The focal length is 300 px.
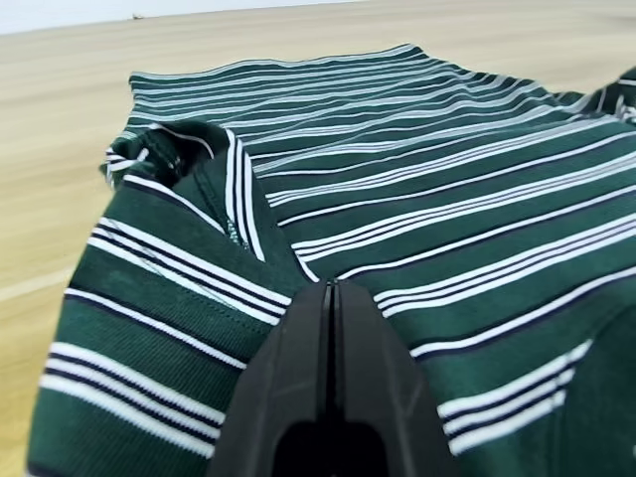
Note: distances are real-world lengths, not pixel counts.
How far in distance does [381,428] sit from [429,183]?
0.132 metres

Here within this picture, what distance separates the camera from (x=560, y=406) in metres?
0.081

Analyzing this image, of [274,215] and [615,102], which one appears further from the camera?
[615,102]

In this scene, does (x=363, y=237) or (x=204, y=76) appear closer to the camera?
(x=363, y=237)

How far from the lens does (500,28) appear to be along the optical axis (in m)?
0.443

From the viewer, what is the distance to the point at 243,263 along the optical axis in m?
0.109

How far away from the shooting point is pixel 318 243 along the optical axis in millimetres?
125

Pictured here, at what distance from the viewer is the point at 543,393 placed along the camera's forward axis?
83mm

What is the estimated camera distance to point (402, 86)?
273mm

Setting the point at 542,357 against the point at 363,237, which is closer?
the point at 542,357

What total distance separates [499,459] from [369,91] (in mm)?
274

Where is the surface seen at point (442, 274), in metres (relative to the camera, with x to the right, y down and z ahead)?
(0.045, 0.006, 0.111)

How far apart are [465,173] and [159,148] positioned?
0.519ft

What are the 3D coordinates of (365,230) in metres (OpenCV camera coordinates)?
(0.019, -0.012, 0.130)

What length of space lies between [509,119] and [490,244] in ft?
0.496

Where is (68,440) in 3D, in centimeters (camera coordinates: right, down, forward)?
(-5.9, 4.2, 6.9)

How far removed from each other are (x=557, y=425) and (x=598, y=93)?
27.7 cm

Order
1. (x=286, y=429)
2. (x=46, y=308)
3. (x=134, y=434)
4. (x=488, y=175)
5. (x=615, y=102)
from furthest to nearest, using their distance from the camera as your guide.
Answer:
(x=615, y=102)
(x=488, y=175)
(x=46, y=308)
(x=134, y=434)
(x=286, y=429)

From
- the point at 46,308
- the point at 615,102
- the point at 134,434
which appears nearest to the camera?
the point at 134,434

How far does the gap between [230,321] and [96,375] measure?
0.116ft

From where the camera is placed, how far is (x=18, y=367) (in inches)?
3.65

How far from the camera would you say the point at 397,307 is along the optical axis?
0.100 metres

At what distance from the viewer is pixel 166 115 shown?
0.228 meters
